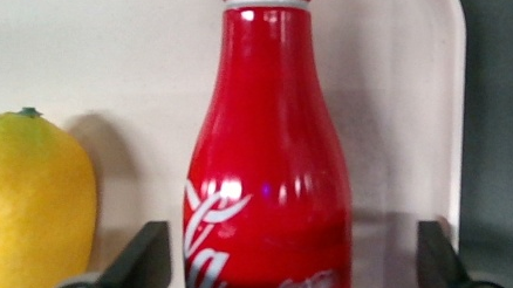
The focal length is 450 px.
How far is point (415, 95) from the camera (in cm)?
16.4
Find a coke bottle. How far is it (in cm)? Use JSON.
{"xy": [271, 148], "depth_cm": 12.6}
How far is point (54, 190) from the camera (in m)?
0.150
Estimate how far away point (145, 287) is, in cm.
12.2
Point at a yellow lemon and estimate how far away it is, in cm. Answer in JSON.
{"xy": [13, 206], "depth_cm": 14.0}
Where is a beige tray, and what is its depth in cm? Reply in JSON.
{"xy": [113, 19], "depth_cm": 18.8}
